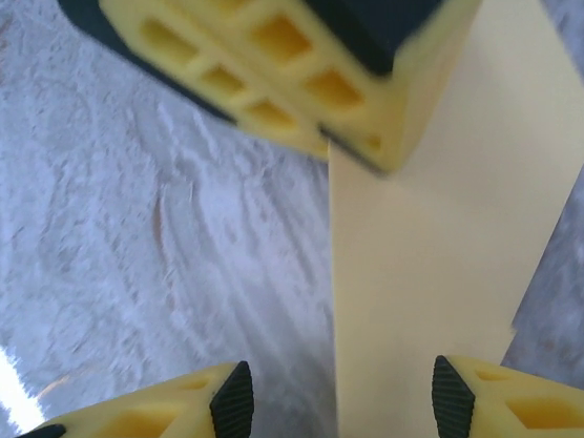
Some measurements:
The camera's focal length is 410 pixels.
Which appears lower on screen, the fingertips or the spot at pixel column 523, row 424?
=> the spot at pixel column 523, row 424
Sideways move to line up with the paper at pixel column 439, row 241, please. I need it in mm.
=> 33 mm to the right
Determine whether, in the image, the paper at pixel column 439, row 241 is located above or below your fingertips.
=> above
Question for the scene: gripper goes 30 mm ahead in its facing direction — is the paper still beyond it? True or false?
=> true
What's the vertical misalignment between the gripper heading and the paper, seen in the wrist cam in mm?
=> 8 mm up
